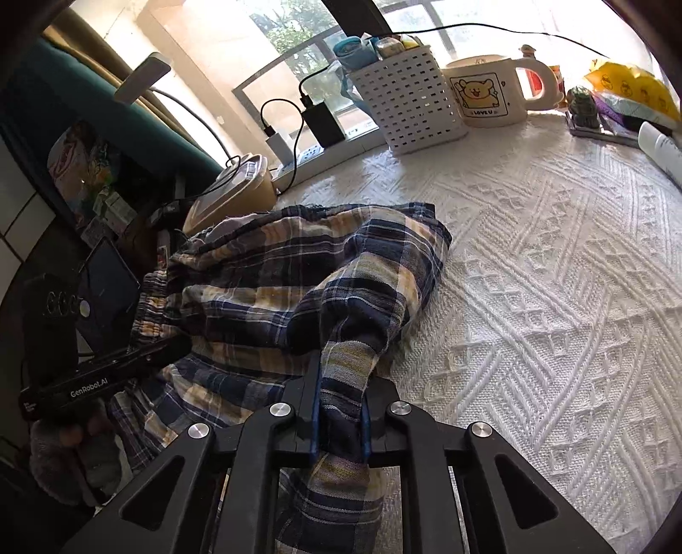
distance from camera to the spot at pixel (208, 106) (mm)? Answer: 1423 mm.
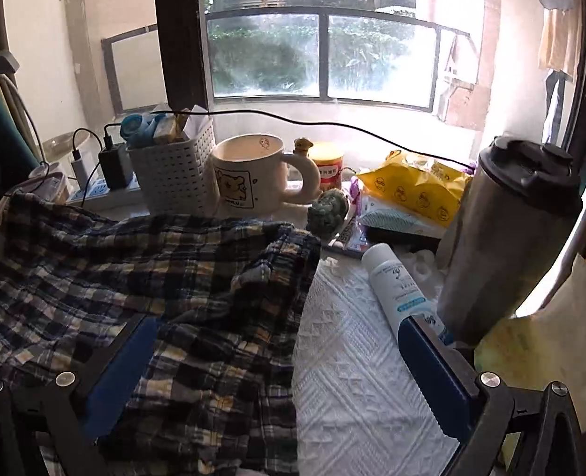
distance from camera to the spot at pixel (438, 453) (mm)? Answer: 147 mm.
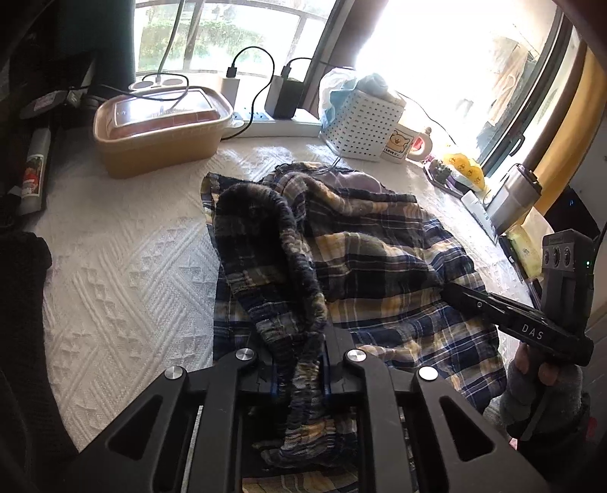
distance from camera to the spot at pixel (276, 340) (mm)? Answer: 85 mm.
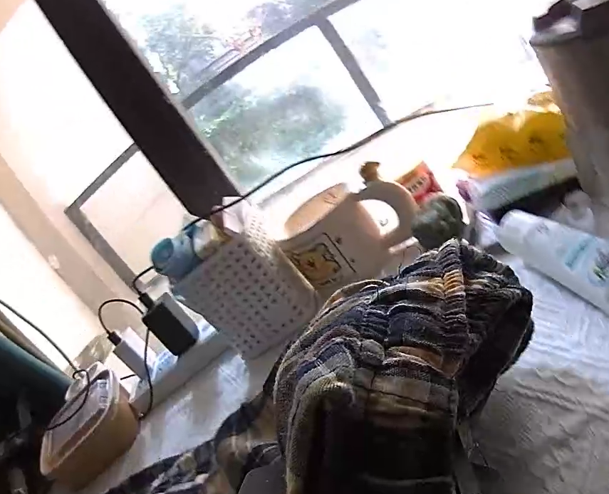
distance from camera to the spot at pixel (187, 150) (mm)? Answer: 517 mm.
